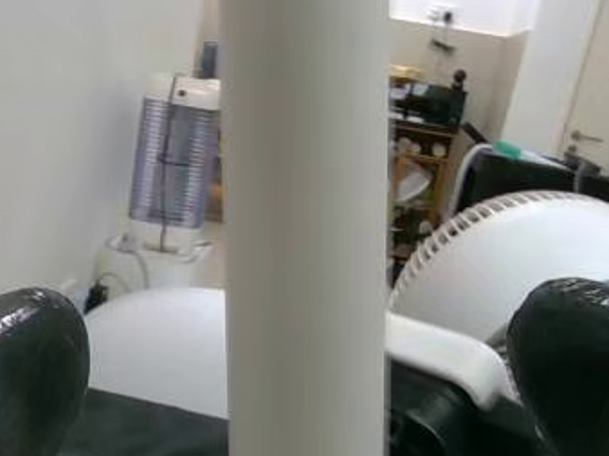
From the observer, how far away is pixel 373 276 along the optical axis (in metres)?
0.089

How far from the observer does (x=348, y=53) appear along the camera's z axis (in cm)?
8.3

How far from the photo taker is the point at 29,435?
0.237 feet

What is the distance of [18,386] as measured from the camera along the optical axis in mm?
73

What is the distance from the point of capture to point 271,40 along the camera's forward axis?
8.2cm

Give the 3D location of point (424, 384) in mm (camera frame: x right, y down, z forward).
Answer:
(31, 41, 188)

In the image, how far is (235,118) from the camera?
0.086 m

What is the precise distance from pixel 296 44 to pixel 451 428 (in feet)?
0.418

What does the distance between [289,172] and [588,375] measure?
0.042 meters

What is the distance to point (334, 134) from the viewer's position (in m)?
0.084

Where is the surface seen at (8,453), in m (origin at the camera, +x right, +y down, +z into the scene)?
(-0.028, 0.022, 0.066)

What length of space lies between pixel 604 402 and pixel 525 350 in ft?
0.056

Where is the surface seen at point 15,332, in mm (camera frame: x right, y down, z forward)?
(-33, 12, 80)

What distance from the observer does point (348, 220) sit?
86 millimetres

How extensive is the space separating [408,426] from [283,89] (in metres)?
0.121

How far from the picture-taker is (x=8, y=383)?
0.071 m

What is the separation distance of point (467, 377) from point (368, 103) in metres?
0.121
